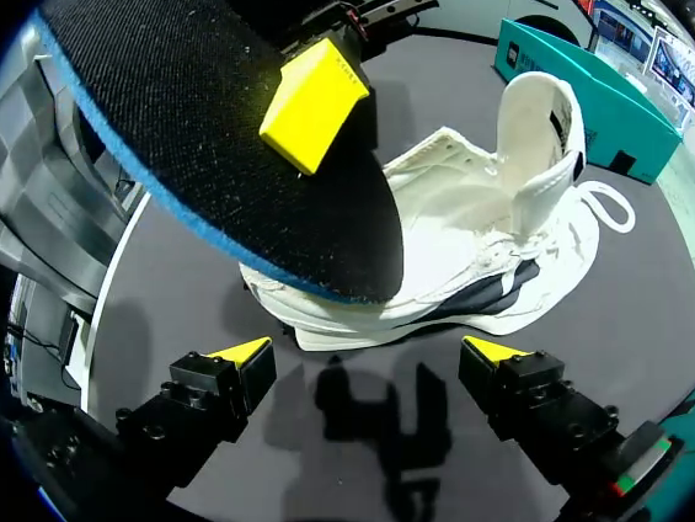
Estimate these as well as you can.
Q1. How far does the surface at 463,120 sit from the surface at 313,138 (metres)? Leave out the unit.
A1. 0.345

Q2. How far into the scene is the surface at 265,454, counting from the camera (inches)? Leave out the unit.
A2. 6.1

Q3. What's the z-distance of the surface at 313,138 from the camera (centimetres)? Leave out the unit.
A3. 6.8

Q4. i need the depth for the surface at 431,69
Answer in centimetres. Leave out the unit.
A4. 41.4

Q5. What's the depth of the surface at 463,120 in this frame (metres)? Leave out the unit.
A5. 0.312

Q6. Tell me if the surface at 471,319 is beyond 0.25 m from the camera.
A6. no

